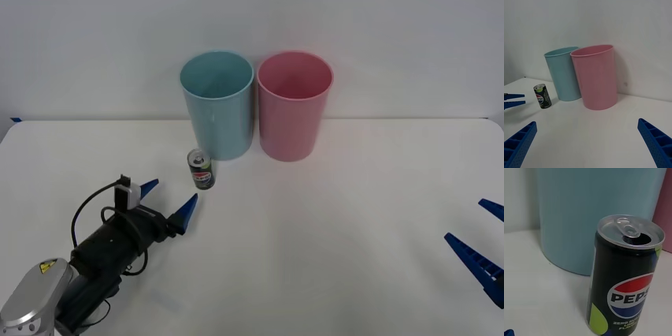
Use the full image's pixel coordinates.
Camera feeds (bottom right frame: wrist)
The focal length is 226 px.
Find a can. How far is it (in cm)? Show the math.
Position in the image: (625, 278)
Endpoints: (592, 270), (650, 284)
Apparent span = sqrt((650 - 592)^2 + (284 - 270)^2) = 60 px
Real span: about 4.8 cm
Distance from the camera = focal length * real span / apparent span = 226 * 4.8 / 60 = 18.1 cm
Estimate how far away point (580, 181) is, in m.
0.22
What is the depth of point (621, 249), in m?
0.15
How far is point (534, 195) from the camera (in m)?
0.34
